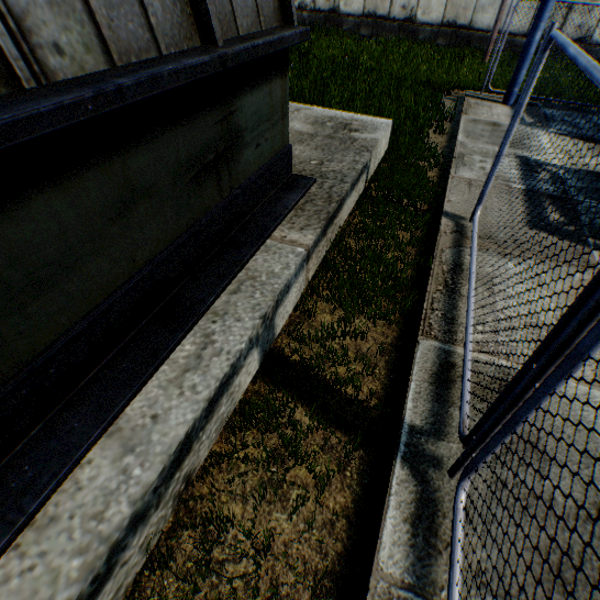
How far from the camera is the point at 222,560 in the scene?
7.13 feet

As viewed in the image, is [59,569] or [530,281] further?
[530,281]

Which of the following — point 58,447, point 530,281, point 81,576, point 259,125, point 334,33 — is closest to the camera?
point 81,576

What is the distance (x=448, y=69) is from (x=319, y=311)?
13.1m

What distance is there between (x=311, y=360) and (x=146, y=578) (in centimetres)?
188

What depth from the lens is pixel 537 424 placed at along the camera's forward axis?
8.83 feet

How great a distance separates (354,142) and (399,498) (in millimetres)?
5128

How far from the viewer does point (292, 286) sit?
3.36m

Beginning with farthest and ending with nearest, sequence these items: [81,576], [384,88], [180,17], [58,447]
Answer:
[384,88] → [180,17] → [58,447] → [81,576]

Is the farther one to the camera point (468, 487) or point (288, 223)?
point (288, 223)

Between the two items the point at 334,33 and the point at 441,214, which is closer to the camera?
the point at 441,214

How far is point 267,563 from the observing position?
217 centimetres

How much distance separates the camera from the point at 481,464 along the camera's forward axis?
1.96 meters

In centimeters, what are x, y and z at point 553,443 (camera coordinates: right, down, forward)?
(196, 111, 258)

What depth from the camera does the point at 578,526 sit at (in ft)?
7.10

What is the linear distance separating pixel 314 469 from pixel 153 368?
1.32 m

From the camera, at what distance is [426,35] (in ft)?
54.3

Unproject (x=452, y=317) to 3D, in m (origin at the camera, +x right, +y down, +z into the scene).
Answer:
(1.58, 0.18, 3.56)

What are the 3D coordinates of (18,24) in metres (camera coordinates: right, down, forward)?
(-1.19, -1.16, 1.60)

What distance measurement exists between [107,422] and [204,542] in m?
1.00

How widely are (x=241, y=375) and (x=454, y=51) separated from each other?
18006mm

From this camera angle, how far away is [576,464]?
246 centimetres

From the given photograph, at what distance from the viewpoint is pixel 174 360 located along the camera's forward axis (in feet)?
8.08
